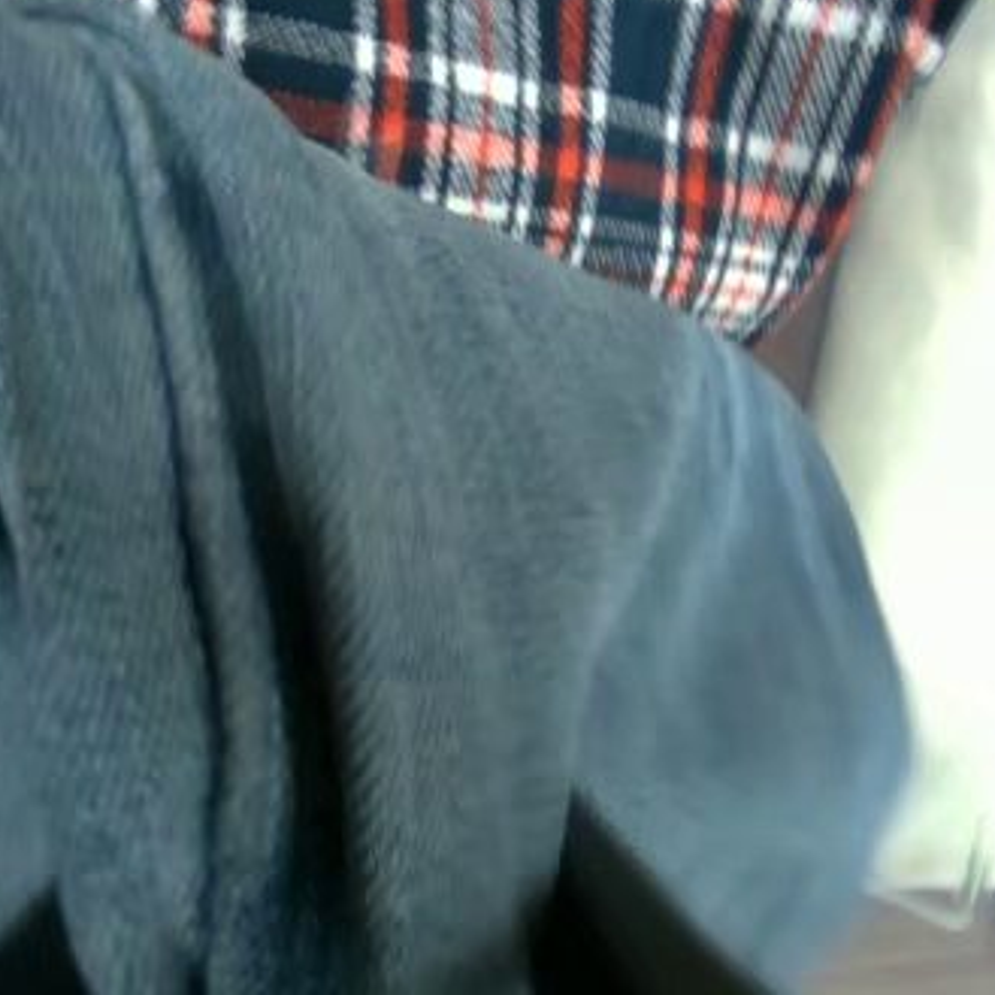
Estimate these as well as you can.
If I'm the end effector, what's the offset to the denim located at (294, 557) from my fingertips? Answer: Left: 0.6 centimeters, up: 2.6 centimeters, forward: 0.3 centimeters.
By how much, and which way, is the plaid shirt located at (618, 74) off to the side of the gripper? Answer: Right: 4.9 centimeters.
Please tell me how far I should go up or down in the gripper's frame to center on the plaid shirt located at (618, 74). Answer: Up: 5.5 centimeters.
